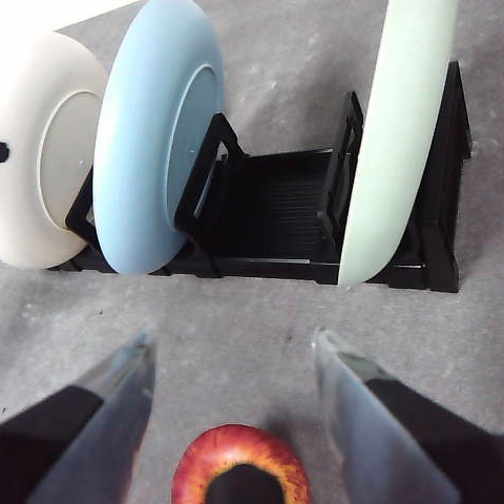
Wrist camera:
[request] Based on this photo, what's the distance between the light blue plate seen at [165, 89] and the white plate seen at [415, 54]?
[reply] 14.3 cm
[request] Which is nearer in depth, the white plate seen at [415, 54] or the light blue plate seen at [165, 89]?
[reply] the white plate
